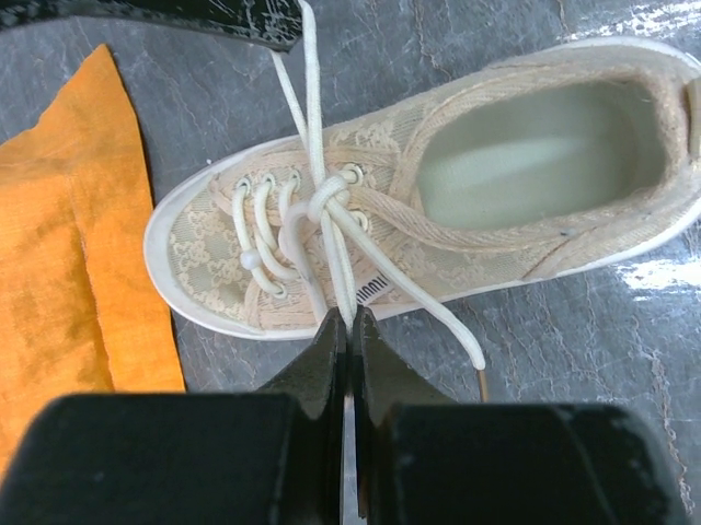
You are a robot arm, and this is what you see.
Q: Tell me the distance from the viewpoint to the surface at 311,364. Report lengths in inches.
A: 3.7 in
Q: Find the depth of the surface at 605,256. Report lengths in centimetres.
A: 13.0 cm
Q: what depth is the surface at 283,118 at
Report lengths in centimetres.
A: 22.5 cm
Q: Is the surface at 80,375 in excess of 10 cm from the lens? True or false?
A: true
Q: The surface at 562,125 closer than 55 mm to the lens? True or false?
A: false
